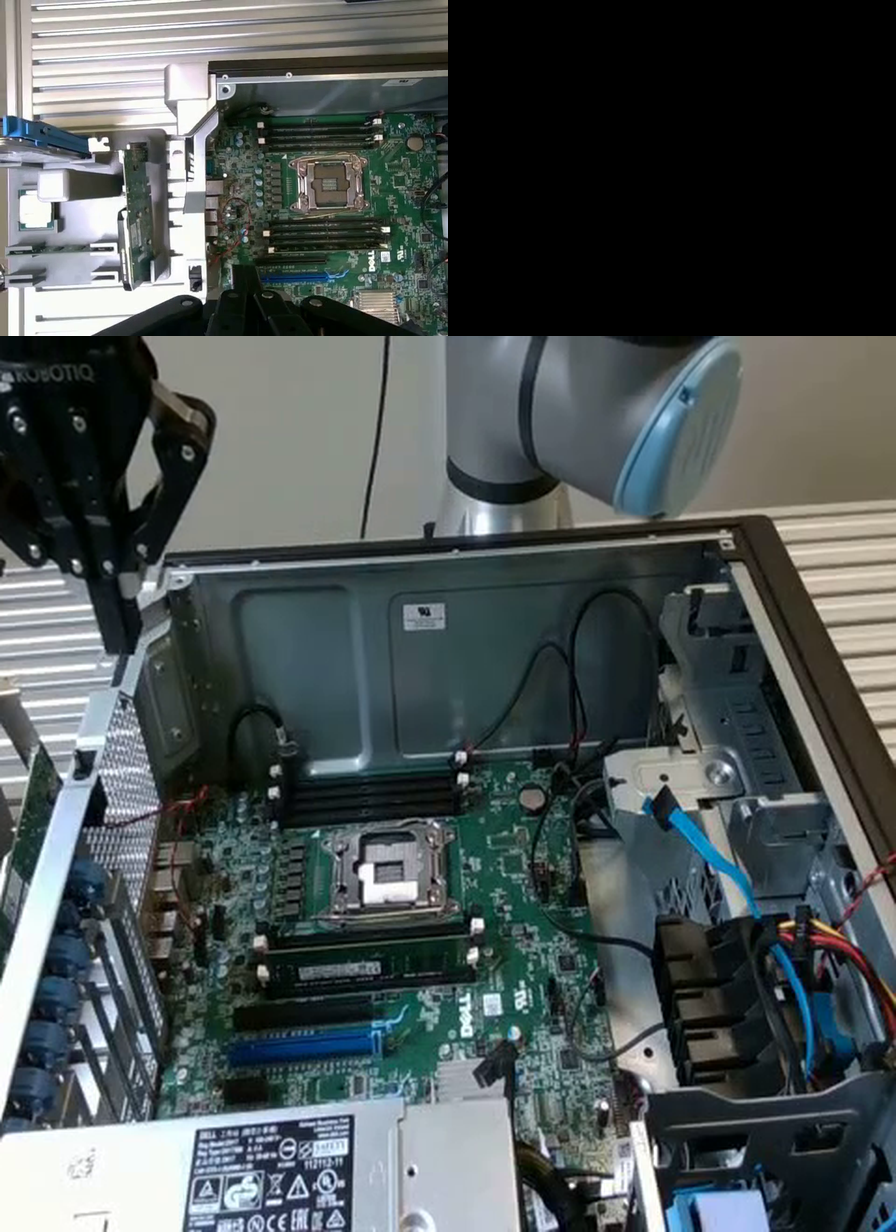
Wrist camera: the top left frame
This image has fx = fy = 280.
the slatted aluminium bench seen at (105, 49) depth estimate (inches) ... 15.5
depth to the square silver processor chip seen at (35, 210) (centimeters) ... 35.9
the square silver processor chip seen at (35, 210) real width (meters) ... 0.046
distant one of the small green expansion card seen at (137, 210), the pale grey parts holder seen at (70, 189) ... small green expansion card
